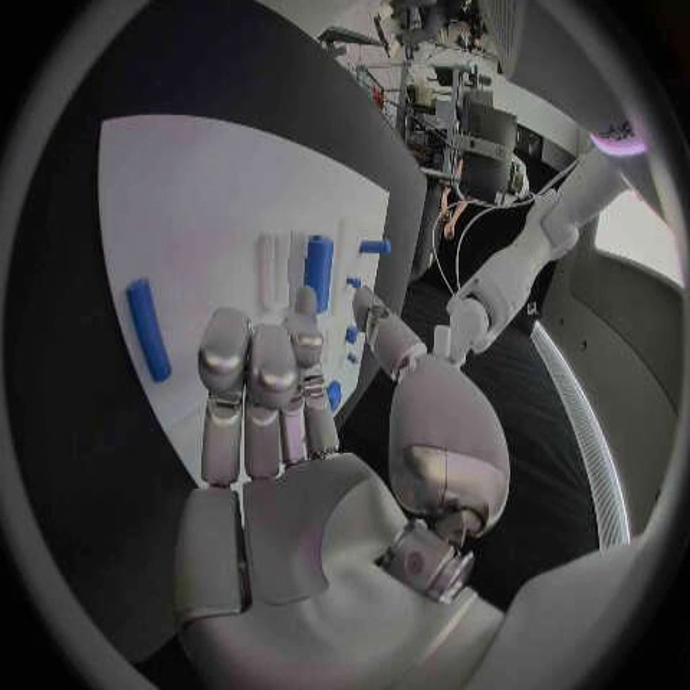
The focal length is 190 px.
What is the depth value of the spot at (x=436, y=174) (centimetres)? ~94.1 cm
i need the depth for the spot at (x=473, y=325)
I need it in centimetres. ~28.7 cm
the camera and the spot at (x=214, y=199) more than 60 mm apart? yes
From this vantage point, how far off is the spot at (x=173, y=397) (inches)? ~4.4 in
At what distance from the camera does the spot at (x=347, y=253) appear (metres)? ~0.256 m
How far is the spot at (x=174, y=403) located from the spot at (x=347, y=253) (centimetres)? ~24.0 cm
